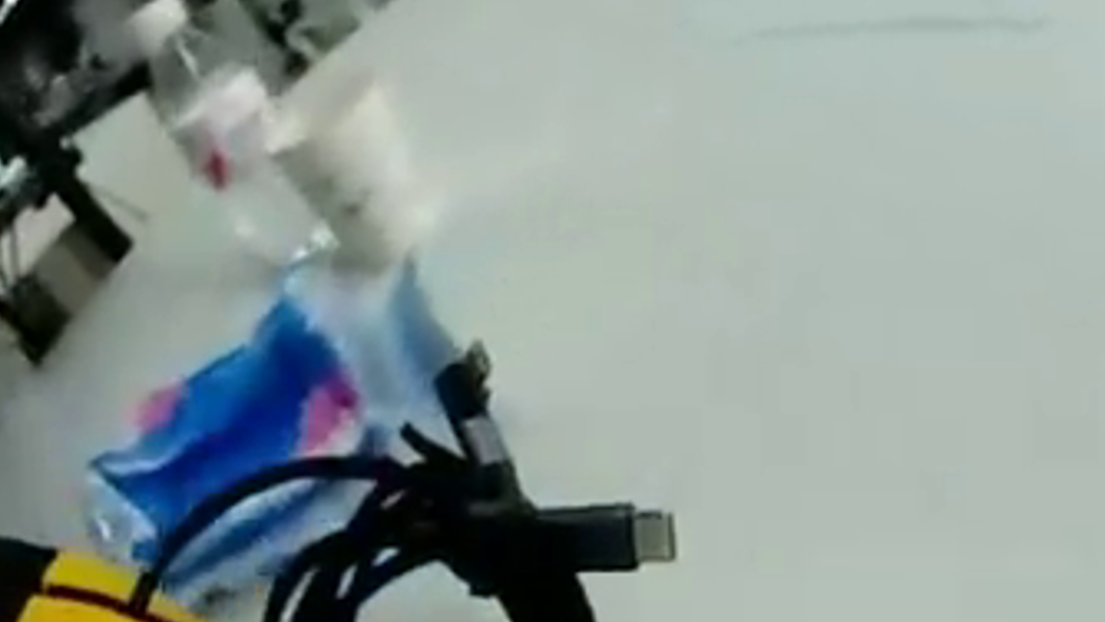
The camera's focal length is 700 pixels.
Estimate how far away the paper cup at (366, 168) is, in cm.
33.1
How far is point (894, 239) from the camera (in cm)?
22.4
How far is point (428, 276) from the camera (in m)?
0.32
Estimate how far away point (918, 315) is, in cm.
19.9
